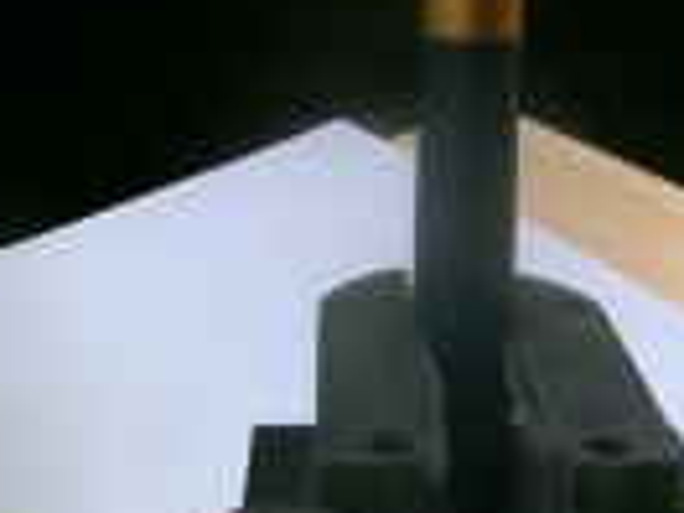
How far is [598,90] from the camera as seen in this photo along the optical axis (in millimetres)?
1239

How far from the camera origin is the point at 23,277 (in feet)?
1.749

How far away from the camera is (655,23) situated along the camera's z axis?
1264 millimetres

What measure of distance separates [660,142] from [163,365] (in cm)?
100.8

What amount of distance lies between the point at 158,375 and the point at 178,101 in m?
0.451

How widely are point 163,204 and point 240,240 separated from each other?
0.208ft

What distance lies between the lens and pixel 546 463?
0.079 meters

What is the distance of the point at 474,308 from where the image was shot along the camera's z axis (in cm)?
9.2

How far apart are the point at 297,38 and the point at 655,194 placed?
425mm

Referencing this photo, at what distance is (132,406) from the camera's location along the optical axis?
0.434m

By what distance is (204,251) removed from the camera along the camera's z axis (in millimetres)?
530

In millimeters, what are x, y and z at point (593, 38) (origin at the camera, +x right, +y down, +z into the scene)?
(269, -232, 1208)

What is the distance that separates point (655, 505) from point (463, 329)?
0.024 metres

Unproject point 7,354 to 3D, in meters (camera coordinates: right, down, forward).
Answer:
(-0.142, 0.042, 0.477)

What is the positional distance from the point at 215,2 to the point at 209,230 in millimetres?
362

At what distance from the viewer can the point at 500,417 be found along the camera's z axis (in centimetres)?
9.2

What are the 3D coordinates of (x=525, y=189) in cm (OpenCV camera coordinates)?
(9.5, -3.5, 58.4)

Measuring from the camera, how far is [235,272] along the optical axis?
0.510 metres
